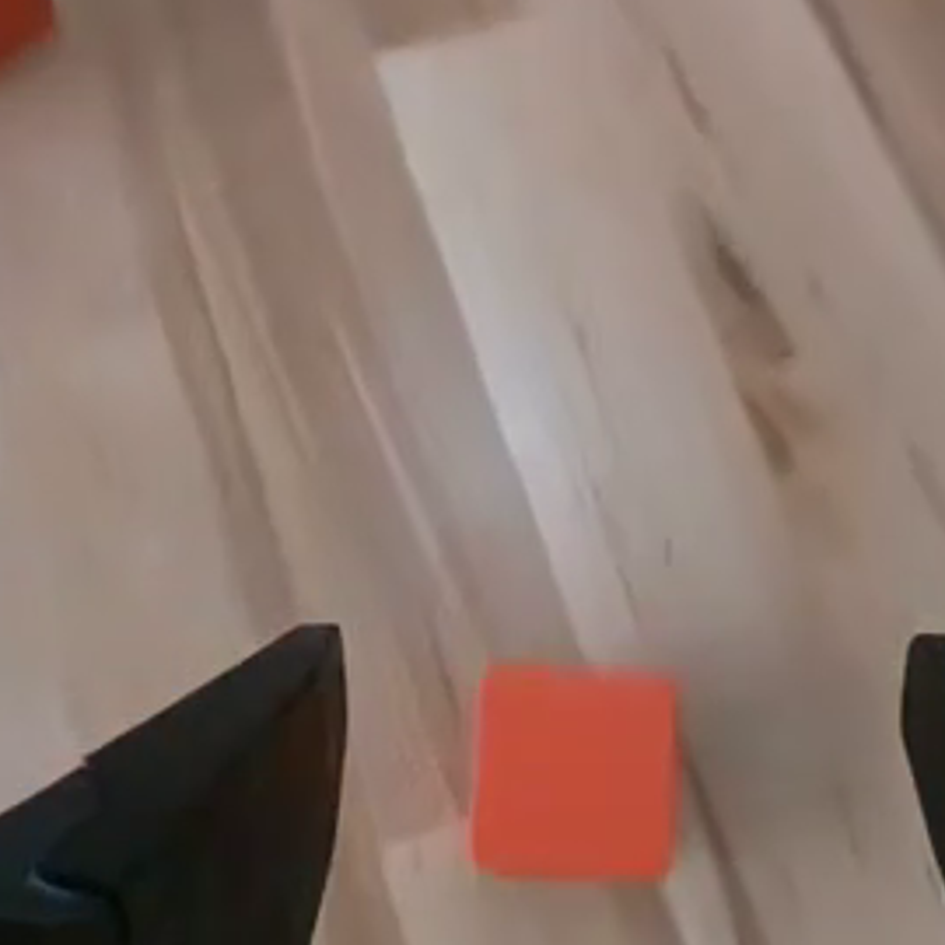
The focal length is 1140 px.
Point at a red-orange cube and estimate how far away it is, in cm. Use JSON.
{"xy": [575, 778], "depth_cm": 16.6}
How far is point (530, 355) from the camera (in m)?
0.214
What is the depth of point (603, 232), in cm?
22.1
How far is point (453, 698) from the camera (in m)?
0.200
